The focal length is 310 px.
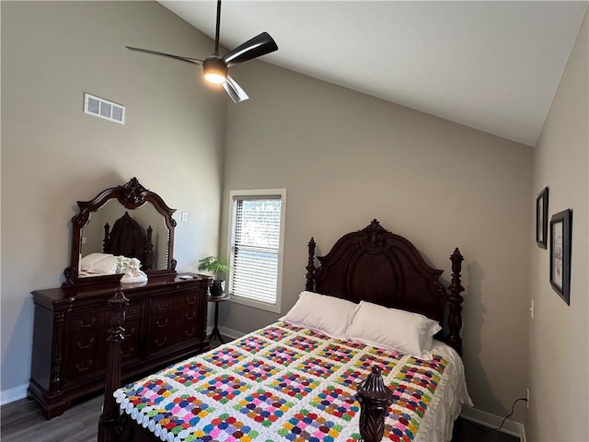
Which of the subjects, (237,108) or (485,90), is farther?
(237,108)

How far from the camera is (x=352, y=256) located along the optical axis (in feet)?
10.5

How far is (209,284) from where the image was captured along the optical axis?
12.3 feet

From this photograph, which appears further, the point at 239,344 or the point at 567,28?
the point at 239,344

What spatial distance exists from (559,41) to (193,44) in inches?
157

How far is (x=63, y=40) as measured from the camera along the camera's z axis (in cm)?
284

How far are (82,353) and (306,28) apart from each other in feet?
10.2

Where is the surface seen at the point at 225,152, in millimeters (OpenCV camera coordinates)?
(-978, -978, 4441)

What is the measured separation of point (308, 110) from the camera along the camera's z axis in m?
3.68

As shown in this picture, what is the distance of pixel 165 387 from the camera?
5.81 ft

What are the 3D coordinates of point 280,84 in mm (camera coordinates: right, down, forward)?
(-180, -1724, 3926)

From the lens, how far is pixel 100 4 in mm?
3064

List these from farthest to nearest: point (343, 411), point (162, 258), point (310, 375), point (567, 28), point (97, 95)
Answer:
point (162, 258) → point (97, 95) → point (310, 375) → point (343, 411) → point (567, 28)

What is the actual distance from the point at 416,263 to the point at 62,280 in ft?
10.8

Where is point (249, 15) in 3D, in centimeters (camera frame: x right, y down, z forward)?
(-35, -163, 247)

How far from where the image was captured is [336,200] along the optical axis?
135 inches

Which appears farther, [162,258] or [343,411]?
[162,258]

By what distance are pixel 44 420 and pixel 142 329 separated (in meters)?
0.94

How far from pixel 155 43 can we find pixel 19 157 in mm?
1925

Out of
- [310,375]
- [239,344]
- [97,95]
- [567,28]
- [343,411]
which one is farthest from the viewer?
[97,95]

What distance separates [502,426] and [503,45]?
112 inches

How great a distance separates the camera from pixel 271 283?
398cm

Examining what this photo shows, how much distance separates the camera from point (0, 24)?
2.49 meters
